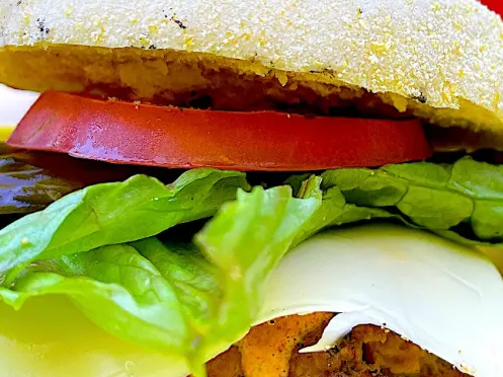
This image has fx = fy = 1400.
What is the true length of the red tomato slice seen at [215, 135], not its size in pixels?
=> 72 millimetres
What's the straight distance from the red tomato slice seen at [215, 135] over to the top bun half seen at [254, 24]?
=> 25 millimetres
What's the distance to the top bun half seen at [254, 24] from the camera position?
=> 228 millimetres
